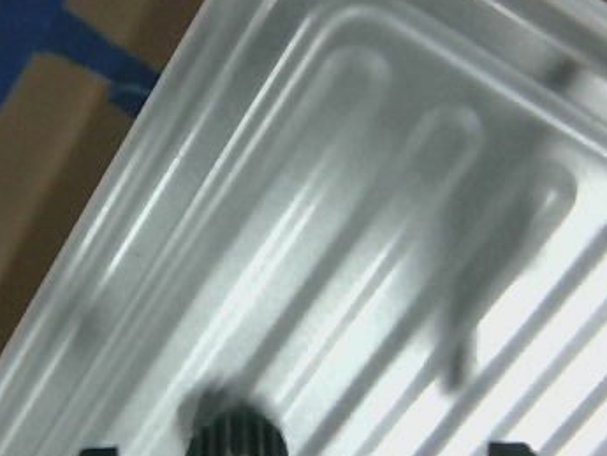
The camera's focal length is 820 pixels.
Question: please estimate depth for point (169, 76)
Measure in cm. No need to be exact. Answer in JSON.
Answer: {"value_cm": 14}

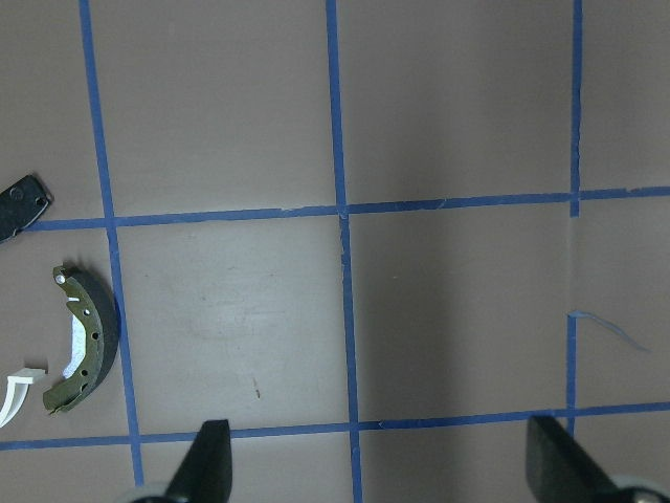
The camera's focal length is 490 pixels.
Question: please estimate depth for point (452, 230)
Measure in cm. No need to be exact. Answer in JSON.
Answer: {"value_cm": 50}

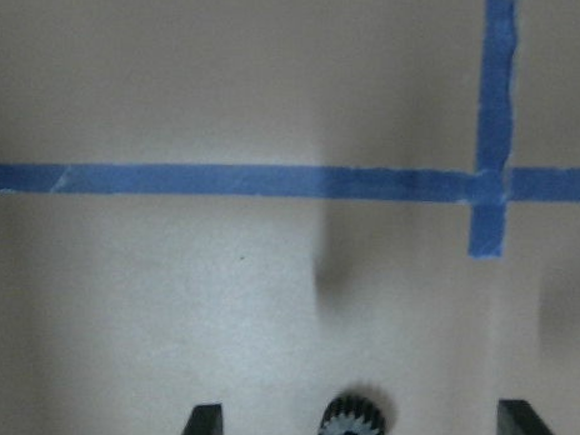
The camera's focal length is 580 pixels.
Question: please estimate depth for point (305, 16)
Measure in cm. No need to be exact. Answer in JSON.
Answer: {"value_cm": 17}

